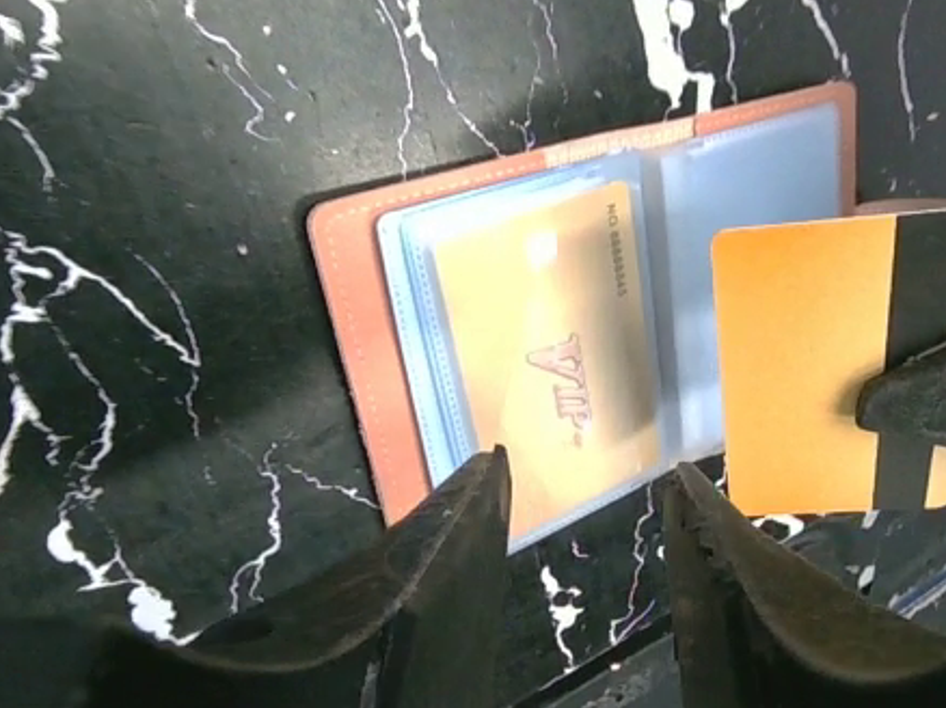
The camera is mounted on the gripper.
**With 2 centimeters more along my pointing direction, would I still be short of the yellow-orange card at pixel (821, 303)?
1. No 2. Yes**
2.

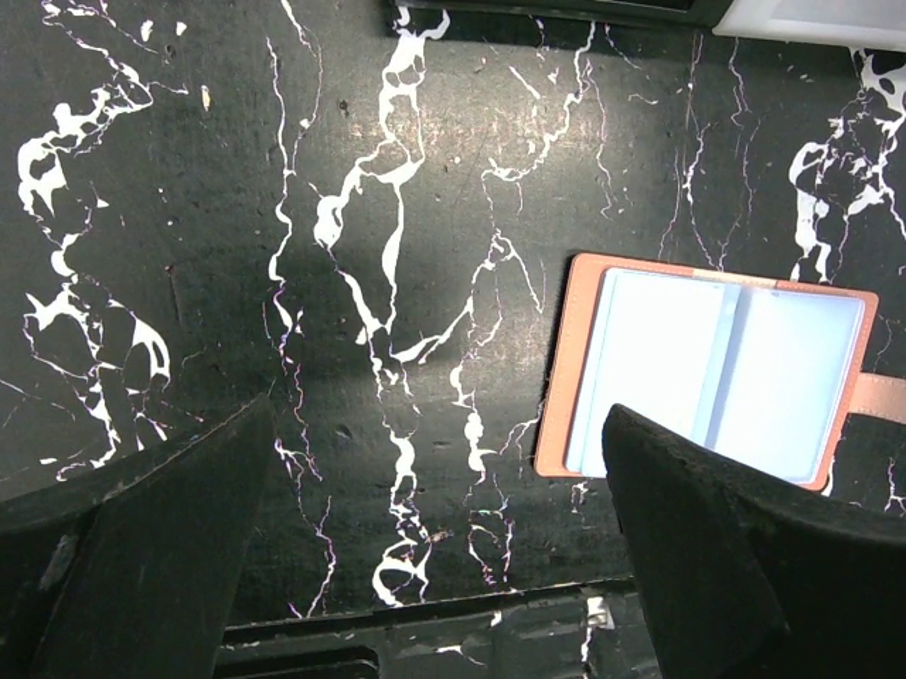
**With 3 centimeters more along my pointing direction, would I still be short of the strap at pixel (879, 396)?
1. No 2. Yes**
2.

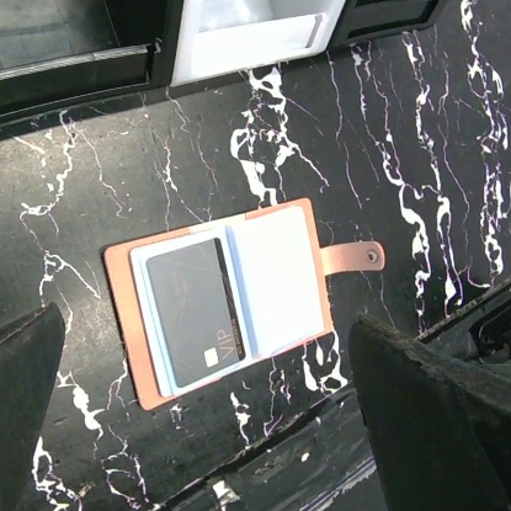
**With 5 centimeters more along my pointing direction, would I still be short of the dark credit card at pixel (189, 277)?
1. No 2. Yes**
2.

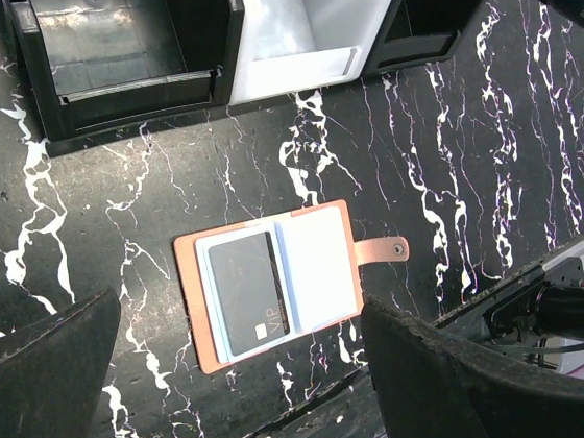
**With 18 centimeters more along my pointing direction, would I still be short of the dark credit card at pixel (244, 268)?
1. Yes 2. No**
2.

